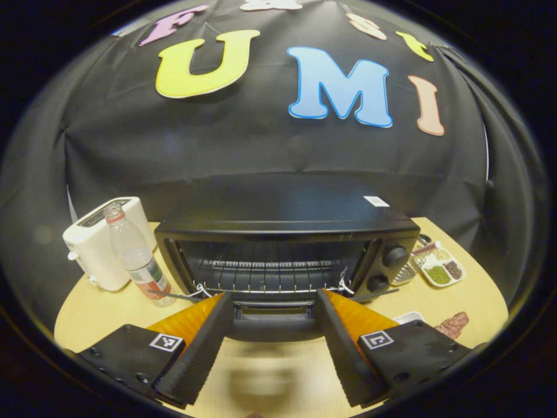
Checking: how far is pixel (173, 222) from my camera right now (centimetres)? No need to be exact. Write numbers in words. Twenty-one centimetres
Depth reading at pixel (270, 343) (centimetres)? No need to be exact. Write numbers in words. Twenty-one centimetres
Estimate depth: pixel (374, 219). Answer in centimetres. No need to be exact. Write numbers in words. Twenty-two centimetres
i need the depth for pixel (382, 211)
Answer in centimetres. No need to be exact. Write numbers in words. Twenty-four centimetres
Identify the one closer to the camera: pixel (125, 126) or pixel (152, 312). Pixel (152, 312)
